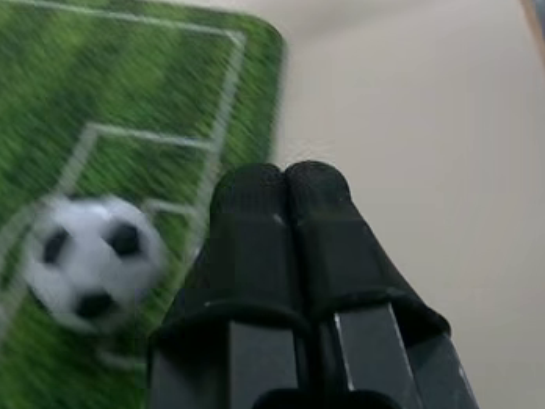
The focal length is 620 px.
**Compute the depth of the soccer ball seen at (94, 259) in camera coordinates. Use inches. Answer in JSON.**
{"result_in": 4}

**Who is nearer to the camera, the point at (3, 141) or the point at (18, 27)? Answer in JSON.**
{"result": "point at (3, 141)"}

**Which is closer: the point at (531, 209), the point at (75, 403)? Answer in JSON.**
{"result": "point at (75, 403)"}

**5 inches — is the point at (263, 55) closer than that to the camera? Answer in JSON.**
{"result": false}

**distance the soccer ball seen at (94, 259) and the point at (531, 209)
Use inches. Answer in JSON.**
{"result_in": 4}

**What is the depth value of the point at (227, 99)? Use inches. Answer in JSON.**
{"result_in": 6}

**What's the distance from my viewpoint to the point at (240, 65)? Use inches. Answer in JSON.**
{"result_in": 7}

